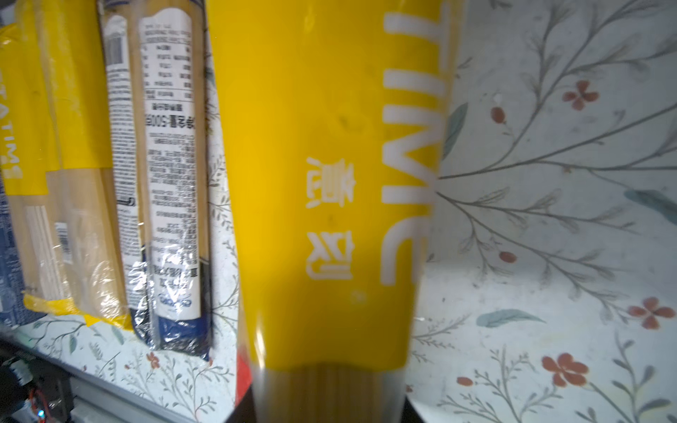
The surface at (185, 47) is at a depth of 16.1 centimeters.
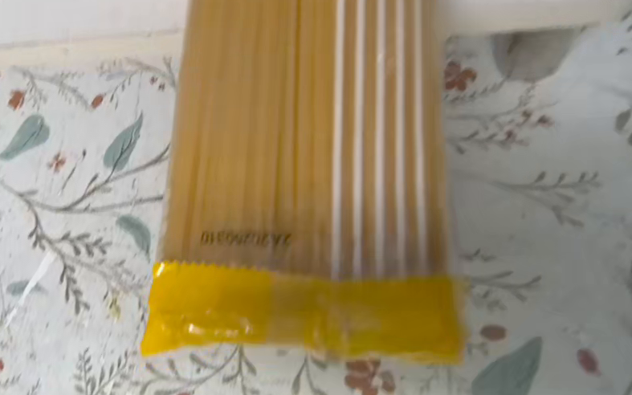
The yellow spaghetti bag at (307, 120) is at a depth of 16.5 centimeters.
